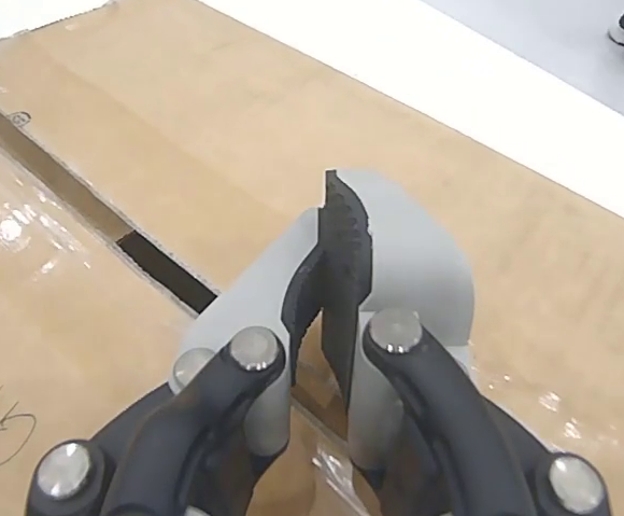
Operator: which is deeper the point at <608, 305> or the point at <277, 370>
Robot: point at <608, 305>
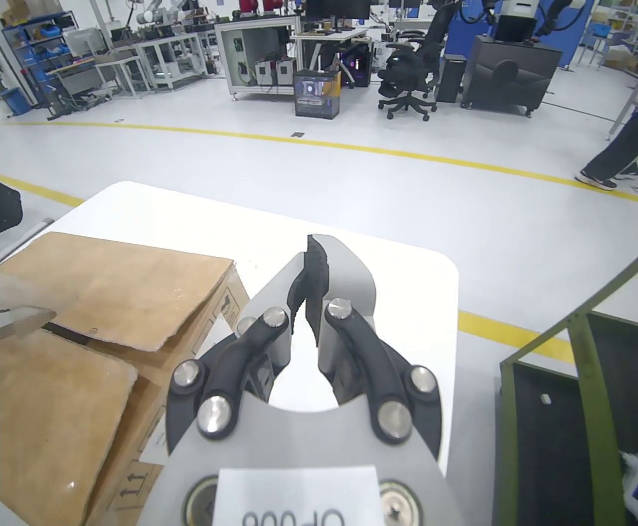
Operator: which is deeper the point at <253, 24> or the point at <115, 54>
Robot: point at <115, 54>
